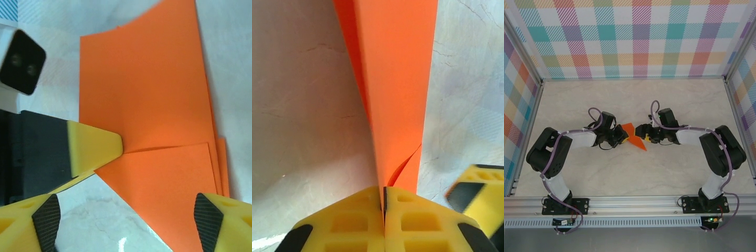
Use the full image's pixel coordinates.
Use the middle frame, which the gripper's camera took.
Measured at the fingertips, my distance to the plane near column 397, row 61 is 6 cm.
